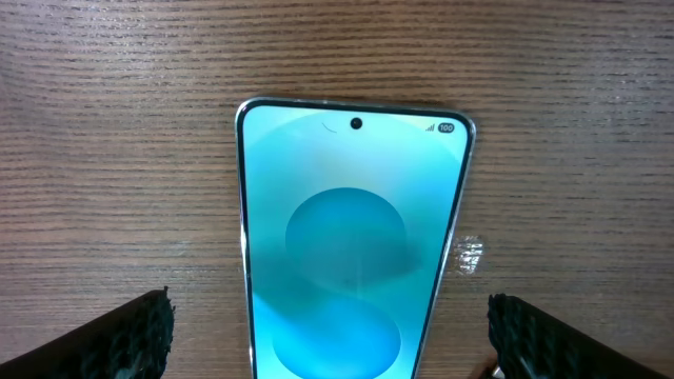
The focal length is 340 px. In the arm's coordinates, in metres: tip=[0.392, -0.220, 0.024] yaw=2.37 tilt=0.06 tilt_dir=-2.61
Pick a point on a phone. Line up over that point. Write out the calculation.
Phone: at (352, 167)
Spot straight below the gripper: (334, 255)
Error right in the picture ≈ 0.005 m
Error up in the picture ≈ 0.033 m
Picture right, in the arm's axes = (cos(yaw), sin(yaw)) = (cos(2.37), sin(2.37)) = (-0.717, 0.697)
Picture up, in the arm's axes = (-sin(yaw), cos(yaw)) = (-0.697, -0.717)
Move = error right × picture right + error up × picture up = 0.005 × (-0.717, 0.697) + 0.033 × (-0.697, -0.717) = (-0.027, -0.020) m
New position = tip + move = (0.392, -0.220) + (-0.027, -0.020) = (0.365, -0.240) m
Distance to move = √((-0.027)² + (-0.020)²) = 0.034 m
Lined up before the move (within 0.02 m)? 0.034 ≥ 0.02, so no
